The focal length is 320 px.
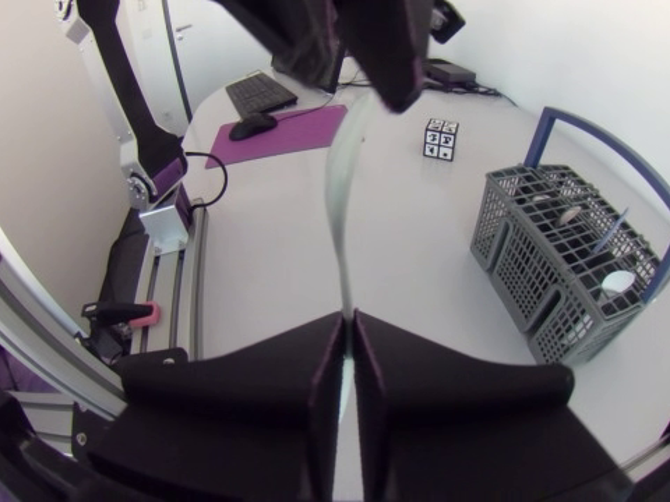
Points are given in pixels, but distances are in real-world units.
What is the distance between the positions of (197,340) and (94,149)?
1.95m

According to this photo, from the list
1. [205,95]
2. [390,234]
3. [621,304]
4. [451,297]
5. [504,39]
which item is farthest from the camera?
[205,95]

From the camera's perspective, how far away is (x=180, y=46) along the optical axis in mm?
1983

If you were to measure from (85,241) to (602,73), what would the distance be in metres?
2.34

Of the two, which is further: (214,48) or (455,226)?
(214,48)

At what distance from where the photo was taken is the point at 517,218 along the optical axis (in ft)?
0.92

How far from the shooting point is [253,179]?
1.889 ft

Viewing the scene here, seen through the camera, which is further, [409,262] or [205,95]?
[205,95]

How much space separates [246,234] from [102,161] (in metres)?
1.89

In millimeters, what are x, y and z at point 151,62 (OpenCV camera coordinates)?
(-1587, -1562, 2002)

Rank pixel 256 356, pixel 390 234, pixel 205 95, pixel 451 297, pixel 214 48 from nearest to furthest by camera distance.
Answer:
pixel 256 356, pixel 451 297, pixel 390 234, pixel 214 48, pixel 205 95

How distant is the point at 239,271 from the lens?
16.29 inches

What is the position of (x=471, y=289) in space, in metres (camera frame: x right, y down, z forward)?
(0.165, 0.048, 0.361)

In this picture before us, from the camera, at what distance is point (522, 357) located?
0.944 ft

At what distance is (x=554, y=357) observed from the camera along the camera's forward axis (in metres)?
0.25

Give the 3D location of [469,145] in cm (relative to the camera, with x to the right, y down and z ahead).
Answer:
(29.0, -22.7, 61.6)

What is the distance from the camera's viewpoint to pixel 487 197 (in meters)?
0.33

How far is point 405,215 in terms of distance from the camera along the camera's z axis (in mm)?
467

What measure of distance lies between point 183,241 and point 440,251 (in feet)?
1.15

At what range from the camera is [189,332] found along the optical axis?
0.31 m

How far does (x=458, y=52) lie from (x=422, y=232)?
39.21 inches

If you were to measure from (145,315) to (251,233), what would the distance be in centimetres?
20.8

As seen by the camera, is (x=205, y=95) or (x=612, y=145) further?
(x=205, y=95)
